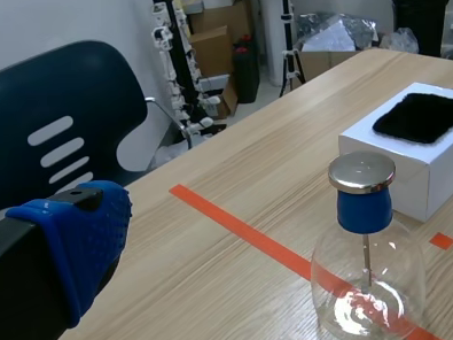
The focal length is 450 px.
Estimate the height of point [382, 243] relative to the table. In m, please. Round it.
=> 0.10 m
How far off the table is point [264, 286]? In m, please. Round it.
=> 0.00 m
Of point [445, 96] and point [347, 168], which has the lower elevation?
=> point [445, 96]
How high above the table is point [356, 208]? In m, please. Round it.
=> 0.13 m
